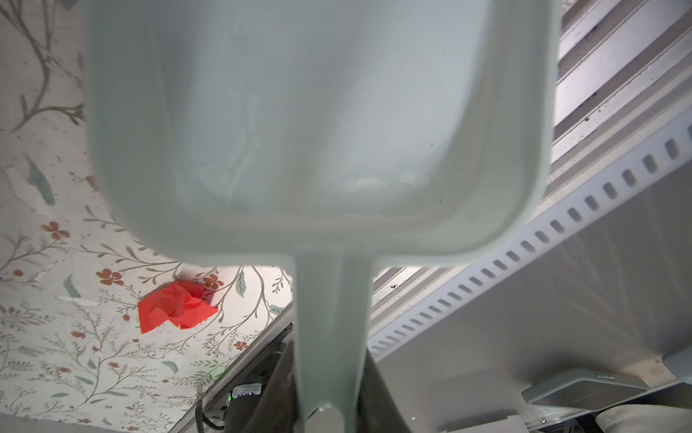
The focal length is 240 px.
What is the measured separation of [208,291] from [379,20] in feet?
0.679

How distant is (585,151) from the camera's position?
0.469ft

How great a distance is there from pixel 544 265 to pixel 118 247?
328mm

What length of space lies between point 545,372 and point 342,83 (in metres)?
0.416

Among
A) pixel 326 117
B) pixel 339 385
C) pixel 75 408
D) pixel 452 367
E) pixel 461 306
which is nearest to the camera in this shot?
pixel 339 385

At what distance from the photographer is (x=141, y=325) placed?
193 millimetres

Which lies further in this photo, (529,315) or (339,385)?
(529,315)

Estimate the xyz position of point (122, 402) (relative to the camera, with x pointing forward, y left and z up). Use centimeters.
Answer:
(32.0, 26.8, -23.2)

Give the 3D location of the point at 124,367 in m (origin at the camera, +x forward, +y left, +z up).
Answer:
(0.269, 0.222, -0.158)

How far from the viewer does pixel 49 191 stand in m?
0.147

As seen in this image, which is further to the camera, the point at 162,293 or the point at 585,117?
the point at 162,293

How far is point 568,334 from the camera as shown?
260mm

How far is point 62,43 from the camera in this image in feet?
0.350

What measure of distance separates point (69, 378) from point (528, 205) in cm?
45.0

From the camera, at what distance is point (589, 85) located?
12.4 centimetres

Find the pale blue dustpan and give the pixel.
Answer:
[318,131]

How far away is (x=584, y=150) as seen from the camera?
0.469 ft

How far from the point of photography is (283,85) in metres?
0.101
